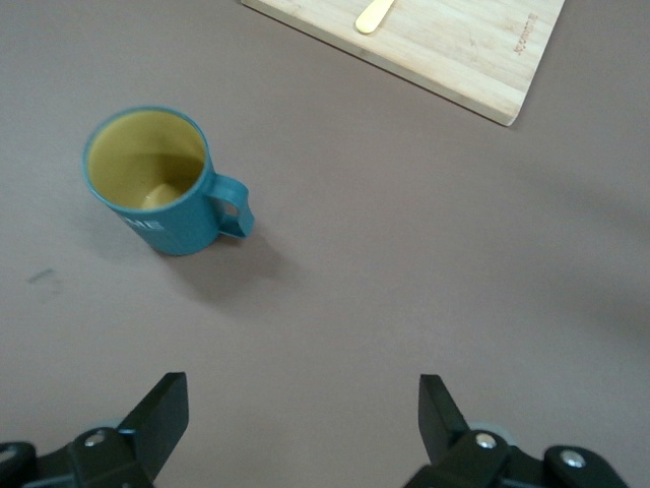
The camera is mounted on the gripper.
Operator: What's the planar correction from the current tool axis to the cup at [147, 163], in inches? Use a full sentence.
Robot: The gripper should go 5.4 inches to the left and 4.6 inches up.
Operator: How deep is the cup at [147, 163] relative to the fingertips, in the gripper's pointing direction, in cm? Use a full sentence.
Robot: Only counting the approach direction, the cup at [147, 163] is forward of the fingertip plane by 16.6 centimetres.
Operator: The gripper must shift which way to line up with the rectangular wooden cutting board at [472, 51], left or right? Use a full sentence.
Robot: From the hand's current position, the rectangular wooden cutting board at [472, 51] is to the right.
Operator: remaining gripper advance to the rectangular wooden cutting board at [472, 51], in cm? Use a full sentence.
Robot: Measured along the approach axis, the fingertips are short of the rectangular wooden cutting board at [472, 51] by 28.8 centimetres.
